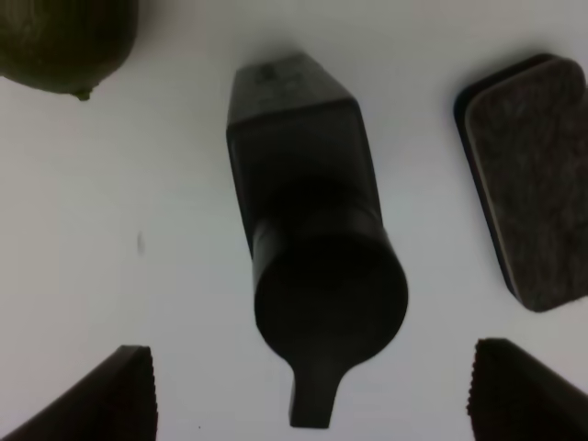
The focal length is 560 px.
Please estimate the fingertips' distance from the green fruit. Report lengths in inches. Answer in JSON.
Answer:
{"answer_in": 4.7}
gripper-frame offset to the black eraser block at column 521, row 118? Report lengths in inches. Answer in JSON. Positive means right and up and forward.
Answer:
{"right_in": 3.6, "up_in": 1.0, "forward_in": 5.2}
